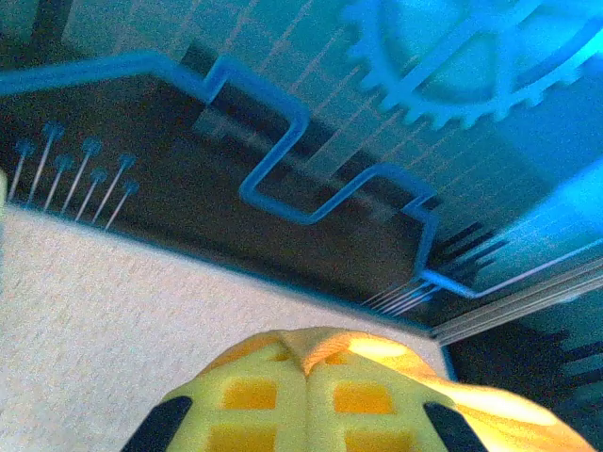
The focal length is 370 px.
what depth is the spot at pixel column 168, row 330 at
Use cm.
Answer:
46.9
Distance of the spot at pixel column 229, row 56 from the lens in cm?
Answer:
33.3
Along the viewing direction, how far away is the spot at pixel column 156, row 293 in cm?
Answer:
48.5
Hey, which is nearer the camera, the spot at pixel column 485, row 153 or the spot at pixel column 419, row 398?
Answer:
spot at pixel column 419, row 398
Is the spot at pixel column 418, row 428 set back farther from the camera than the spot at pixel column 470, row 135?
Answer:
nope
